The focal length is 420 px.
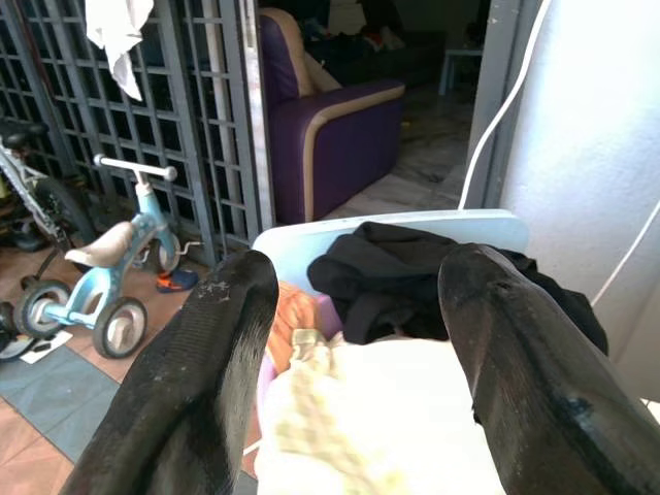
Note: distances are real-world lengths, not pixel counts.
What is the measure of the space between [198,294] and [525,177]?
3.145 feet

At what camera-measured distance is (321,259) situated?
48.9 cm

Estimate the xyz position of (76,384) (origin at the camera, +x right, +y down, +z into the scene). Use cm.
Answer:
(-67.6, 35.8, 109.0)

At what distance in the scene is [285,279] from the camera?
52.6cm

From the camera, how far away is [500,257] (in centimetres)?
9.0

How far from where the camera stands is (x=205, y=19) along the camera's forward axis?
44.58 inches

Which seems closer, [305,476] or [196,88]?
[305,476]

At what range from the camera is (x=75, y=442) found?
961mm

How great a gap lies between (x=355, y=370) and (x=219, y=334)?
37.7cm

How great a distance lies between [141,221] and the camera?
1.32 meters

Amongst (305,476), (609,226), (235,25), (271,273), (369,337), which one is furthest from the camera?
(235,25)

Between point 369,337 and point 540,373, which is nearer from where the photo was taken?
point 540,373

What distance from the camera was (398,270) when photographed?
443 mm

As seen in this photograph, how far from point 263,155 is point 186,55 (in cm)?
35.9

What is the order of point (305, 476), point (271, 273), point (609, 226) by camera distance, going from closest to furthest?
point (271, 273) < point (305, 476) < point (609, 226)

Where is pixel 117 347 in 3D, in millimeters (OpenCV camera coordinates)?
(-586, 268, 1120)

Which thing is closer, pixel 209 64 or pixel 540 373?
pixel 540 373

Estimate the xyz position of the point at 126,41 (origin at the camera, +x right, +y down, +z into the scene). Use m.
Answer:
(-0.575, -0.566, 1.145)

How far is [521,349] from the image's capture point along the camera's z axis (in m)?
0.07

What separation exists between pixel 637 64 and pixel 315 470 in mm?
859

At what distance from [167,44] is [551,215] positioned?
110.2 centimetres

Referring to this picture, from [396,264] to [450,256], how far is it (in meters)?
0.35

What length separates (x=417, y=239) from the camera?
1.625 feet
